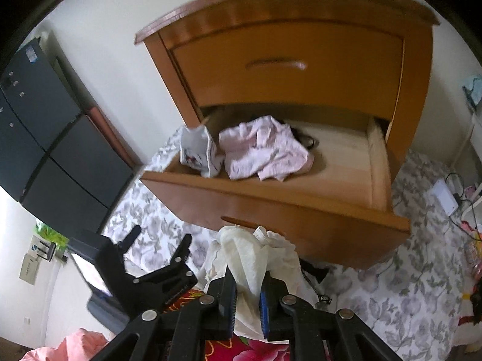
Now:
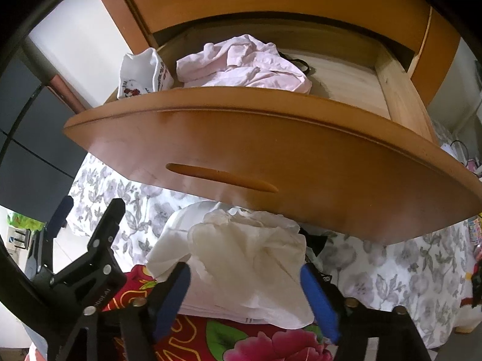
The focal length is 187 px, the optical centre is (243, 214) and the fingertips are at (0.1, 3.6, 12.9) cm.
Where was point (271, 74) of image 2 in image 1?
[286, 154]
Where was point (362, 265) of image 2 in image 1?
[357, 291]
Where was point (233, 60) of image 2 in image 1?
[260, 141]
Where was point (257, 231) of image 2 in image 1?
[264, 249]
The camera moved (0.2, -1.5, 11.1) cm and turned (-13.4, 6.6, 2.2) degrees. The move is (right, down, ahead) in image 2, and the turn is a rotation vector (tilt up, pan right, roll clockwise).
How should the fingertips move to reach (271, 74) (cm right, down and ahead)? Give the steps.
Same point in image 1: (286, 154)
Lens distortion: too large to triangulate
Depth by eye ≈ 16.5 cm
Right of the camera ≈ 3.1 cm
Down from the camera ≈ -15.6 cm
From the fingertips = (right, down, depth) − fingertips = (3.1, -15.6, 16.5) − (0.1, 3.6, 12.9) = (3.0, -19.2, 3.6) cm
Is that point where the fingertips would close? no
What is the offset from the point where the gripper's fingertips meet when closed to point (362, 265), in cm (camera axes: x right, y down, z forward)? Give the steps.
Same point in image 1: (357, 291)
Lens distortion: too large to triangulate
Depth by eye ≈ 27.2 cm
Right of the camera ≈ 20.9 cm
Down from the camera ≈ 9.0 cm
From the fingertips = (right, down, depth) − fingertips = (20.9, 9.0, 27.2) − (0.1, 3.6, 12.9) = (20.8, 5.4, 14.3) cm
Is that point where the fingertips would close? no
